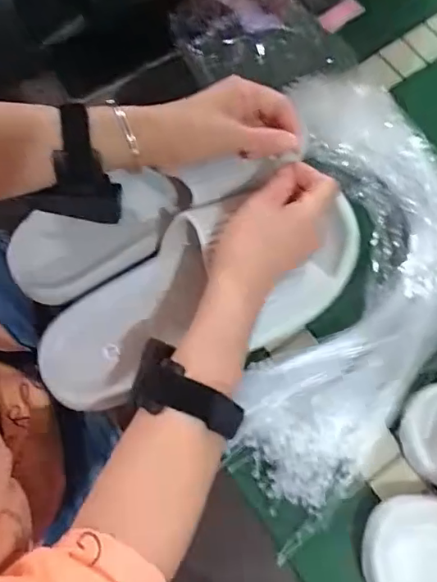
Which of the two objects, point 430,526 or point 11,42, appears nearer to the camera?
point 430,526

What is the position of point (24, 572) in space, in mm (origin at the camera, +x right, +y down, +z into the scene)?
(-103, 149, 278)

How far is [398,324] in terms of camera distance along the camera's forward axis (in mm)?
412

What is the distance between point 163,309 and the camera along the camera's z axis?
0.442 m

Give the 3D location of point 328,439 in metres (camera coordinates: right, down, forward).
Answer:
(0.082, 0.112, 0.400)

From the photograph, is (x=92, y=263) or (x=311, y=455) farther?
(x=92, y=263)

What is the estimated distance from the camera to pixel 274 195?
1.285 feet

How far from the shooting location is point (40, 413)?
0.471 m

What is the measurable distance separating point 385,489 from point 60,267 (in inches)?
12.53

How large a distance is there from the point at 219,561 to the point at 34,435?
19.2cm

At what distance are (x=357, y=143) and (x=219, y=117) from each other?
148 mm

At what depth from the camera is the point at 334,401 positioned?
41.1 centimetres

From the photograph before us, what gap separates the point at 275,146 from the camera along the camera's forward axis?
41.1cm

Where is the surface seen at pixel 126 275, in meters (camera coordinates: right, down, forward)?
(-0.078, -0.013, 0.451)

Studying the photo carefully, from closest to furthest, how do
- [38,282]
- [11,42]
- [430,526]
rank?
[430,526], [38,282], [11,42]

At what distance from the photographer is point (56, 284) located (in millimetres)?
443

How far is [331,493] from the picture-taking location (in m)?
0.397

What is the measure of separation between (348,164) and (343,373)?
0.190m

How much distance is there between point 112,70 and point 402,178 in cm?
30.4

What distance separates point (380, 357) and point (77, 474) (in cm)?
29.2

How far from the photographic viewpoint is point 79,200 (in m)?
0.430

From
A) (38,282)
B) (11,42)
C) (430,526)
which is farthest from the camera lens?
(11,42)
